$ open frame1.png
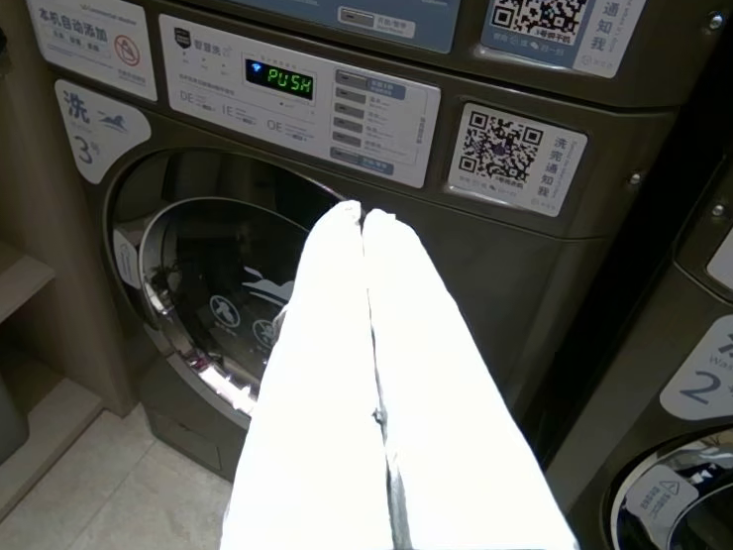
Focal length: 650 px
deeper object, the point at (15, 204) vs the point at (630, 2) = The point at (15, 204).
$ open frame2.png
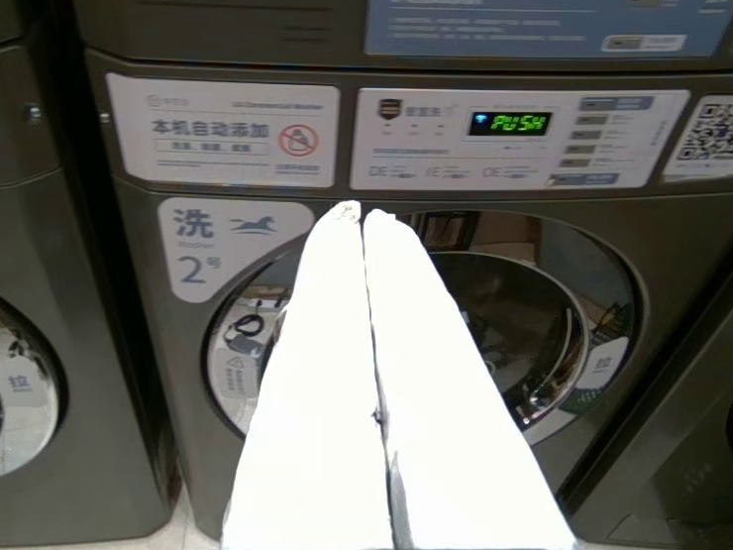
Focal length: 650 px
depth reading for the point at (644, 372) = 0.941 metres.
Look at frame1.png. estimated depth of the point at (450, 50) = 0.518 metres.
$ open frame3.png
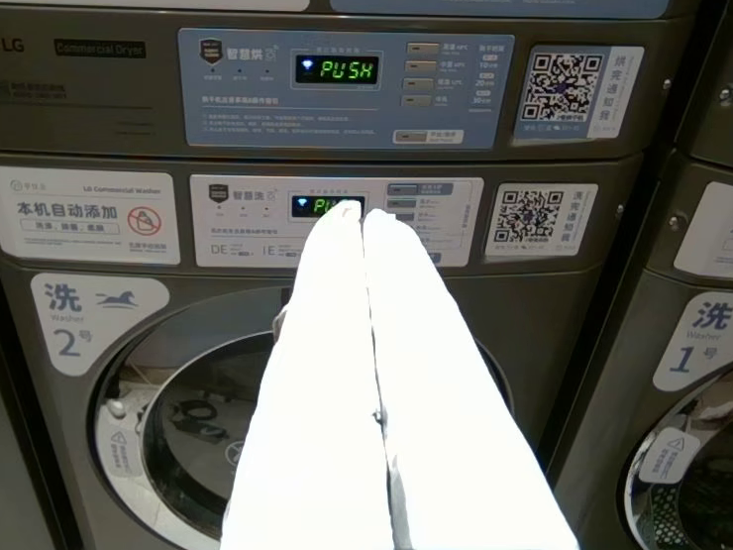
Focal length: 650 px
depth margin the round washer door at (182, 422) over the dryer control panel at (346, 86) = 0.263 metres.
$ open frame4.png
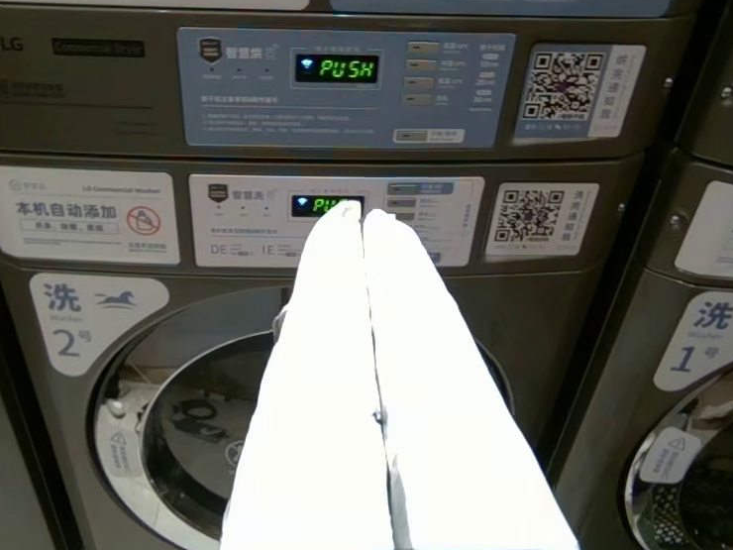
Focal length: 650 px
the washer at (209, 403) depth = 0.805 metres.
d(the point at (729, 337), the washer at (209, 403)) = 0.609 metres.
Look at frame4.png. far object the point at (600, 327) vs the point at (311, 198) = The point at (600, 327).
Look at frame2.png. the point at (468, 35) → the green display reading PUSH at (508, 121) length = 0.094 metres.
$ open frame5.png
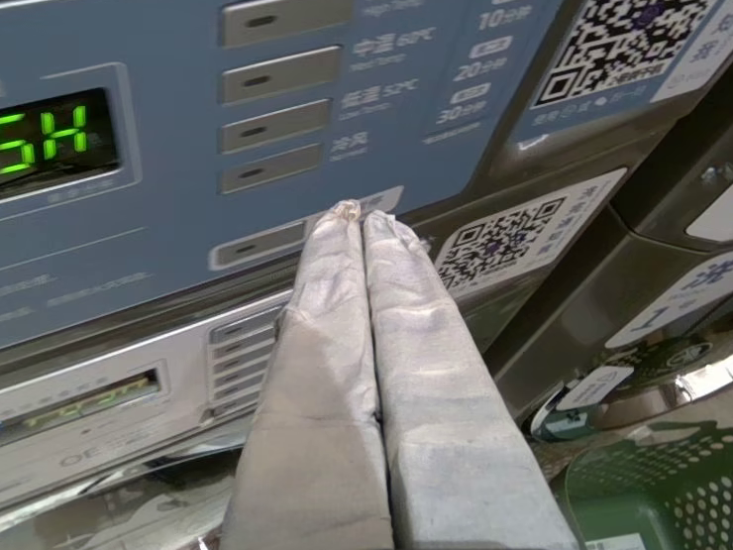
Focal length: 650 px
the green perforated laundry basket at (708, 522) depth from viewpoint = 1.039 metres.
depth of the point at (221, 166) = 0.168 metres.
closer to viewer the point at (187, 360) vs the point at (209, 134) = The point at (209, 134).
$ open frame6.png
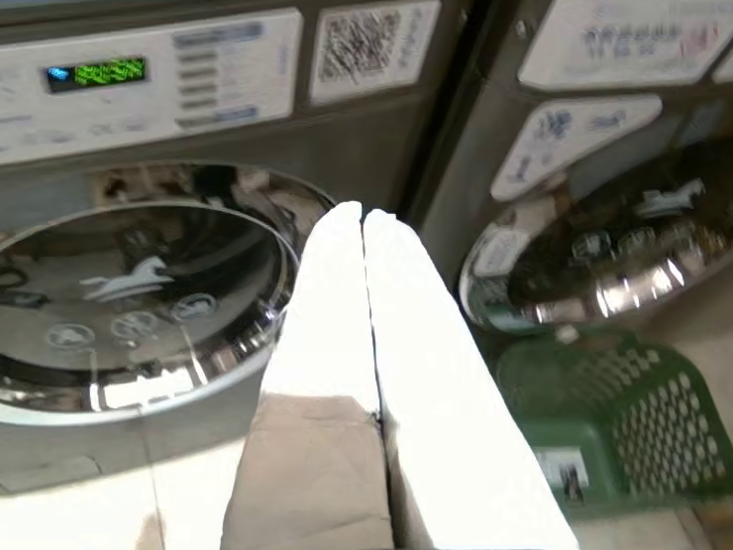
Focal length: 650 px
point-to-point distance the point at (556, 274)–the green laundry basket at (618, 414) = 0.428 metres.
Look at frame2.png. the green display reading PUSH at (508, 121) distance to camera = 0.569 metres.
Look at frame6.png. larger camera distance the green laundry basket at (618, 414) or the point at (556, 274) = The green laundry basket at (618, 414).
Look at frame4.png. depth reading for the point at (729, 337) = 0.765 metres.
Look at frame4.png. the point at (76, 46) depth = 0.514 metres.
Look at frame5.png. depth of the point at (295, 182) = 0.191 metres.
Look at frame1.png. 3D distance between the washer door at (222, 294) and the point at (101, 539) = 0.675 metres.
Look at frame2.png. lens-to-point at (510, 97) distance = 0.551 metres.
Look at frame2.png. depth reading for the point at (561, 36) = 0.514 metres.
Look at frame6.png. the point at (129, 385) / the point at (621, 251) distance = 0.729 metres.
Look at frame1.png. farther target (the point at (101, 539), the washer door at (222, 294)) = The point at (101, 539).
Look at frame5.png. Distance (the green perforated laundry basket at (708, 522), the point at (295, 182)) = 1.080 metres.
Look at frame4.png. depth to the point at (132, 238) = 0.630 metres.
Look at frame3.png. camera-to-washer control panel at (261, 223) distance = 0.634 metres.
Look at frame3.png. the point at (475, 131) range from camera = 0.606 metres.
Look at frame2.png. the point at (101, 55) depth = 0.503 metres.
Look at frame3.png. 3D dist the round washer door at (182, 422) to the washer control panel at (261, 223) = 0.337 metres.
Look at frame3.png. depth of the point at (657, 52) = 0.594 metres.
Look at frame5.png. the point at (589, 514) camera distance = 1.103 metres.
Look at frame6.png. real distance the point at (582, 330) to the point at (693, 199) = 0.292 metres.
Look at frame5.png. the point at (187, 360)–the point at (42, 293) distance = 0.091 metres.
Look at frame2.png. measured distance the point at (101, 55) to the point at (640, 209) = 0.523 metres.
